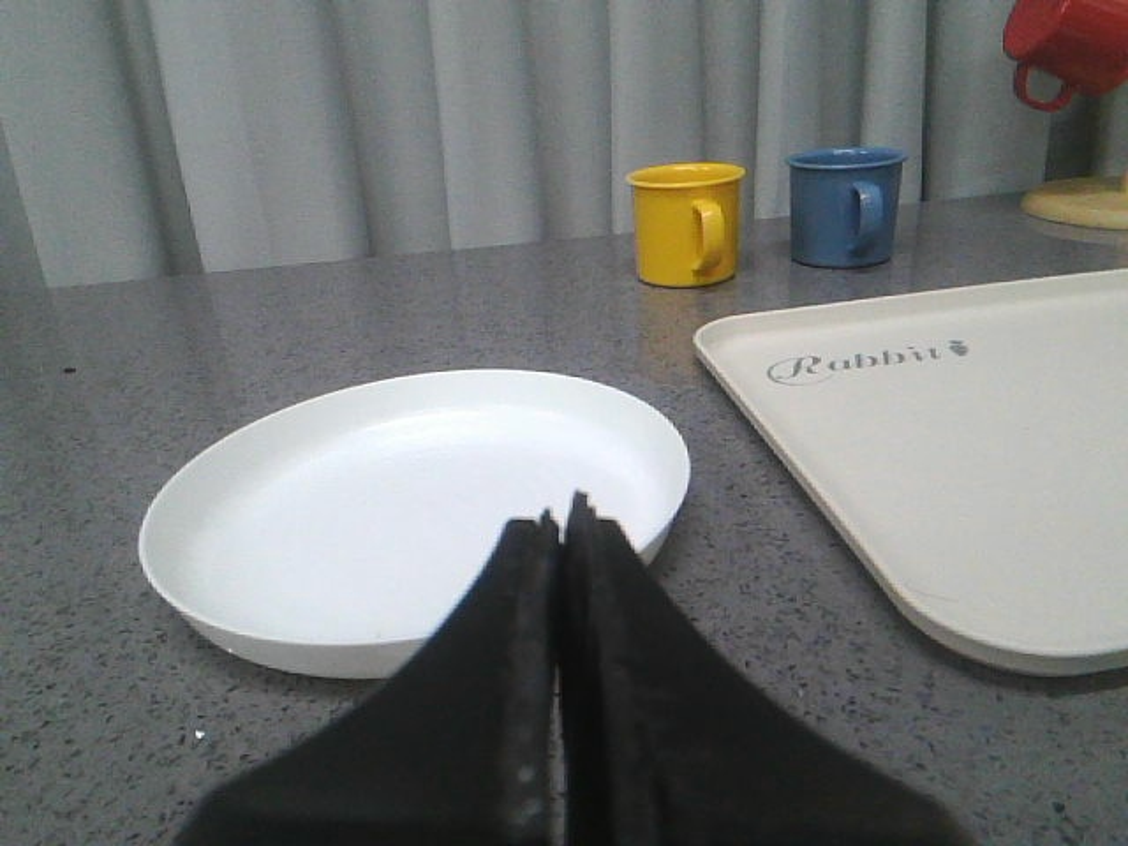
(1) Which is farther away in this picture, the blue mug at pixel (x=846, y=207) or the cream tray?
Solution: The blue mug
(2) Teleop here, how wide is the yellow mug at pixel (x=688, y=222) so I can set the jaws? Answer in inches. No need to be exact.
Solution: 3 in
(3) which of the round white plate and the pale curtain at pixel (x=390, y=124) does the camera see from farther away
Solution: The pale curtain
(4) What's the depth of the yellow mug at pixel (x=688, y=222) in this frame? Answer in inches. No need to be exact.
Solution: 21 in
